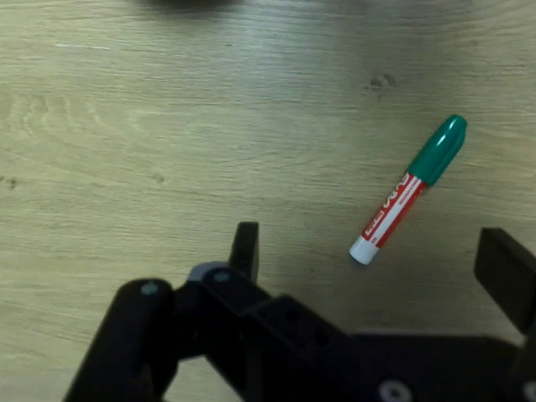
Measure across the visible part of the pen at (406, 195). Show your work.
Real size ≈ 12.7 cm
Edge pixels: (358, 261), (463, 118)
Apparent size = √((463 − 358)² + (261 − 118)²) = 177 px
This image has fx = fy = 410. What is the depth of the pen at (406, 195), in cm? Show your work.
Distance = focal length × real size / apparent size = 410 × 12.7 / 177 = 29.4 cm
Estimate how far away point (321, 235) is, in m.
0.323
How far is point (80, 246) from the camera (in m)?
0.343
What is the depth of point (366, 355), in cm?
7.7
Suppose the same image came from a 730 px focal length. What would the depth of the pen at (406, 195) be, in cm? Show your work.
Distance = focal length × real size / apparent size = 730 × 12.7 / 177 = 52.4 cm
